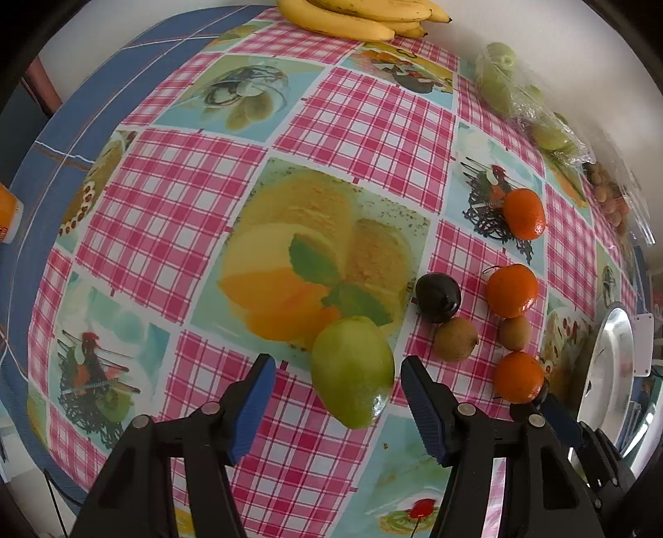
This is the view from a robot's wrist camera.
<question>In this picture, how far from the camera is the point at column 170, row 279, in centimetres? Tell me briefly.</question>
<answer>Approximately 12.5 cm.</answer>
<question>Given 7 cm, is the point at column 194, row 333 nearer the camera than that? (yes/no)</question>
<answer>no</answer>
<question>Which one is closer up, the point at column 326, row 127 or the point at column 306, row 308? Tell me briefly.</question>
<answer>The point at column 306, row 308, it seems.</answer>
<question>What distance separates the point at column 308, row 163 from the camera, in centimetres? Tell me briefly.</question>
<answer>Close to 14.8 cm.</answer>
